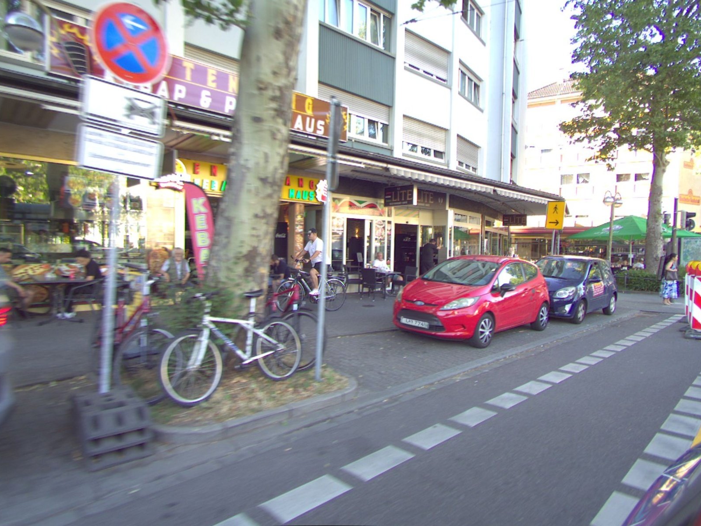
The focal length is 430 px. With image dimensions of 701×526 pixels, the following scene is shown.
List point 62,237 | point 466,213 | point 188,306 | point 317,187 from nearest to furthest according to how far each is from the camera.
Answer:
1. point 188,306
2. point 317,187
3. point 62,237
4. point 466,213

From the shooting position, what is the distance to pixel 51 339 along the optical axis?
5.96m

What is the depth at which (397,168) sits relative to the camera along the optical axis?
11212 millimetres

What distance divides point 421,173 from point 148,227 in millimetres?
7046

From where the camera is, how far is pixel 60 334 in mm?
6207

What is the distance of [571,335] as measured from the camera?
28.2ft

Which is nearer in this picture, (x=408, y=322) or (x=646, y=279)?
(x=408, y=322)

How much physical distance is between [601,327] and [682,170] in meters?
33.8

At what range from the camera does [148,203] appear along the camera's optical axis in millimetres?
9014

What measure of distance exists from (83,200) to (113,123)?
6157 millimetres

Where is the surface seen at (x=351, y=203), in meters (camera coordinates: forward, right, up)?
(12.99, 0.02, 1.72)

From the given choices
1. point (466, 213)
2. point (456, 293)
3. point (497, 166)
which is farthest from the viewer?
point (497, 166)

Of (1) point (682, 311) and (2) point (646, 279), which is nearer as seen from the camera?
(1) point (682, 311)

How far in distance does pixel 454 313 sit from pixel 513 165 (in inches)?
672

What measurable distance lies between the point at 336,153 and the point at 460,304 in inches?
138

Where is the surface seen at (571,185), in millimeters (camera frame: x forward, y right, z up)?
(38686, 19100, 6486)

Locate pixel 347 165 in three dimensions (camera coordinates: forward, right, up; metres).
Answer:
(11.72, -0.10, 2.53)

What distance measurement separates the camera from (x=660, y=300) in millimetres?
14687

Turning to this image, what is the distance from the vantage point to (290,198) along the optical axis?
1156 cm

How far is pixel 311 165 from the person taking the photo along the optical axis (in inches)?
460

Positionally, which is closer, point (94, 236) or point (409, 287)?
point (409, 287)

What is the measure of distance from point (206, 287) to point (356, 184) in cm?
936

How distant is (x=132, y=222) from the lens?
349 inches
